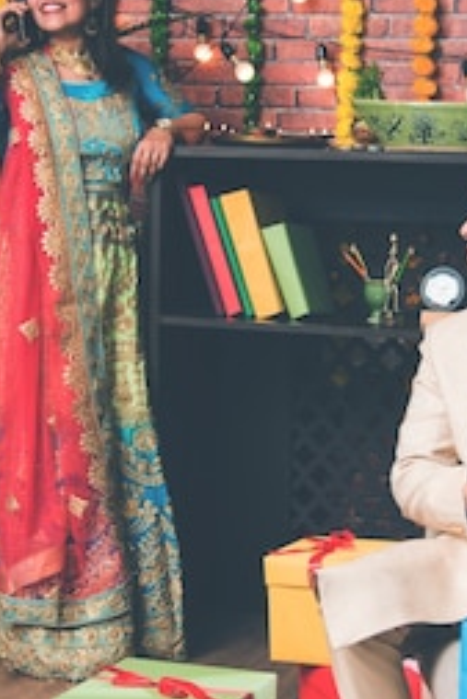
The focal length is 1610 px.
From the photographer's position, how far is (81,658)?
3.82 m

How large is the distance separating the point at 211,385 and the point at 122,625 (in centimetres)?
95

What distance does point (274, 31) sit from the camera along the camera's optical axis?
4624 mm

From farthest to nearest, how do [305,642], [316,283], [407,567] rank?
[316,283]
[305,642]
[407,567]

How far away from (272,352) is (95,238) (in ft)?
2.86

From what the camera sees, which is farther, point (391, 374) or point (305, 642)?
point (391, 374)

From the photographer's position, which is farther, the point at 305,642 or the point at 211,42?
the point at 211,42

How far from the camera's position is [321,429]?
15.3 feet

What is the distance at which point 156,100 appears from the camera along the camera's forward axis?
4166 millimetres

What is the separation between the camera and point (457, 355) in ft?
9.31

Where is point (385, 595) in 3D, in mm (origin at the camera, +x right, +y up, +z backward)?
(247, -400, -2590)

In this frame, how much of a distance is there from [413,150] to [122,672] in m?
1.52

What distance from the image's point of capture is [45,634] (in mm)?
3845

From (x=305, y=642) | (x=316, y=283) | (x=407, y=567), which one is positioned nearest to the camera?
(x=407, y=567)

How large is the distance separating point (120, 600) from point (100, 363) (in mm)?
576

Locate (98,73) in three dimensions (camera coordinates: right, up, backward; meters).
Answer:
(-0.33, 0.68, -4.04)

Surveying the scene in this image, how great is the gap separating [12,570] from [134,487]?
0.36 m

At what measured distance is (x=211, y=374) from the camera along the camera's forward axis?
15.1ft

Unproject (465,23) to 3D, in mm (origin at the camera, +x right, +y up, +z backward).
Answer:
(645, 905, -4471)

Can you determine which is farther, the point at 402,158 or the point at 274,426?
the point at 274,426

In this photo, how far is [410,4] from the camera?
4521 millimetres

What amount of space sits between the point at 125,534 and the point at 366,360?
0.98 metres

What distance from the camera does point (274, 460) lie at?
4.68 meters
